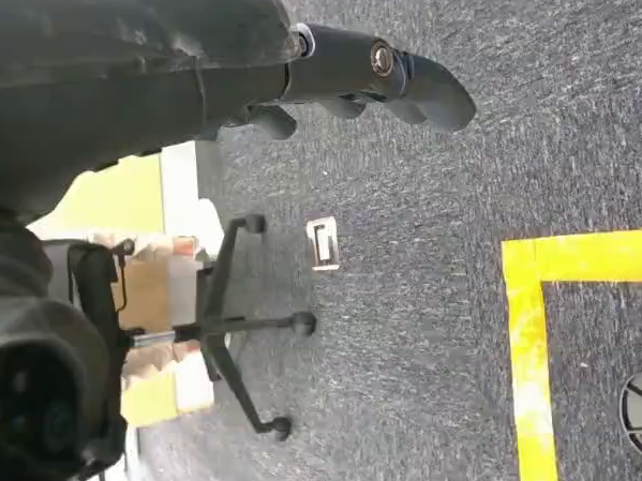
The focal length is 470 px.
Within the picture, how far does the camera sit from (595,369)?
50.9 centimetres

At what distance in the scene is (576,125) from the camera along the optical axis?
1.759 ft

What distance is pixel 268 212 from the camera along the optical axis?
113.4cm

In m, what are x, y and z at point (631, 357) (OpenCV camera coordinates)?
(0.335, 0.126, 0.479)

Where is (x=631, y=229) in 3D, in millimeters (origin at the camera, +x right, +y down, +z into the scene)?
(337, -12, 484)

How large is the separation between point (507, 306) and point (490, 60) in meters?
0.339

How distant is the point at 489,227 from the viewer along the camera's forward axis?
0.629 metres

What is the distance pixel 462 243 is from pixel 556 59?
0.872 ft

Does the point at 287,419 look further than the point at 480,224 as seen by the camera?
Yes

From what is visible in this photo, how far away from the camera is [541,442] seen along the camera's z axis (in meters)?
0.562

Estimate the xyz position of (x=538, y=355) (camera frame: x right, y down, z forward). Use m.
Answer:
(0.273, 0.144, 0.566)

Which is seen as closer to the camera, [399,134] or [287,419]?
[399,134]

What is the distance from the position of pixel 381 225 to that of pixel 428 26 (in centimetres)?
32.9

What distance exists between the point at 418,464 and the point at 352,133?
0.592 m

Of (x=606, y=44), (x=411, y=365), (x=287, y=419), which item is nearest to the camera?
(x=606, y=44)

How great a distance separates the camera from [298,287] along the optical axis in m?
1.028

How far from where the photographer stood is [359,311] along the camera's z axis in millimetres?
860

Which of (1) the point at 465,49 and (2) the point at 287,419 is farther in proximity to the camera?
(2) the point at 287,419

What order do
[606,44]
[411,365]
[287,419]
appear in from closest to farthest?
[606,44], [411,365], [287,419]

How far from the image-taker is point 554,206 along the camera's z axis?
553 mm

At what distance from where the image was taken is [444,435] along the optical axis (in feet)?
2.296

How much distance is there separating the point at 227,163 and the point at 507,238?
2.971 feet

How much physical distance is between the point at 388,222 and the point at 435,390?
284 mm
